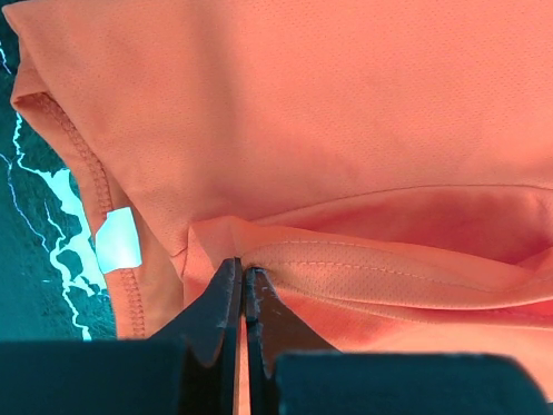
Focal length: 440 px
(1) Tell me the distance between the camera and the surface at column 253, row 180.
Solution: 0.175 m
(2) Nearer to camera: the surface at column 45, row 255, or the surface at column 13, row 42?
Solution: the surface at column 13, row 42
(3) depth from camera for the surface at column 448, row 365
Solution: 0.034 m
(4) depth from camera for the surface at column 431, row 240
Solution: 0.186 m
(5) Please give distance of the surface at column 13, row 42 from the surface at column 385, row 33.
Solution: 0.137 m
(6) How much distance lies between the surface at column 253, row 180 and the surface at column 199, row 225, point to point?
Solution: 0.028 m
